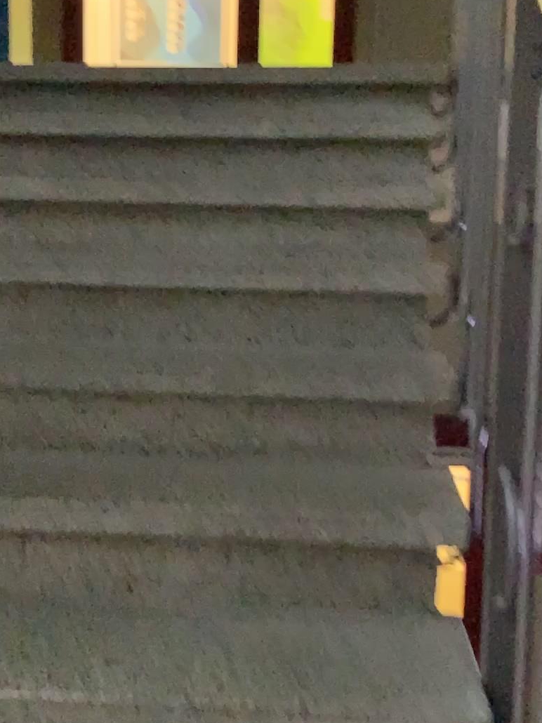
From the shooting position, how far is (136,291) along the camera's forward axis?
232 cm

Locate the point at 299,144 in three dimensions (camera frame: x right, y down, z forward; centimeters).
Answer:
(7, -51, 267)

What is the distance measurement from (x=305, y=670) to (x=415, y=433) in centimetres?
55

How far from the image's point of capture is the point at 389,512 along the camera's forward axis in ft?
5.22

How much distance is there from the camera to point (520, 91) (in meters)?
1.38

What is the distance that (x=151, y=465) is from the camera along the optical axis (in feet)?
5.98

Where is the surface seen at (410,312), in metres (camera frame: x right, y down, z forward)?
(0.28, -0.10, 2.24)

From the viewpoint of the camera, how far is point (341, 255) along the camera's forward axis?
2373mm

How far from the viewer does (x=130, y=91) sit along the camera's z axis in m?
2.77

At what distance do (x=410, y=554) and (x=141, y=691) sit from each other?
44 cm

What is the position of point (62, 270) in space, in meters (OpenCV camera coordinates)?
(-0.43, -0.19, 2.32)

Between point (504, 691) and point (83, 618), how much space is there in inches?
23.9

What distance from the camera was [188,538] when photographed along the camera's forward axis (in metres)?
1.61

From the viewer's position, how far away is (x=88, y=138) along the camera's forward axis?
276 centimetres

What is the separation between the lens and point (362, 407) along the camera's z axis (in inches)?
76.4
